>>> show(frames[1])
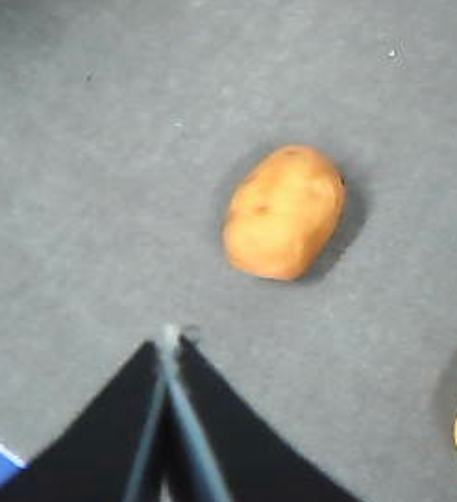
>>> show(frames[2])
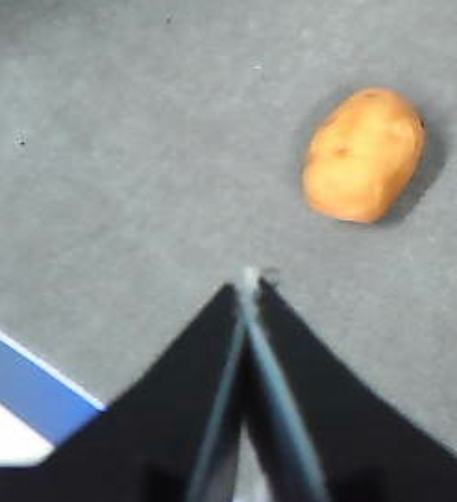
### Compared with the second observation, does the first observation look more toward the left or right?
right

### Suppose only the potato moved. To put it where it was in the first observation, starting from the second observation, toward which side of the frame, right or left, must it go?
left

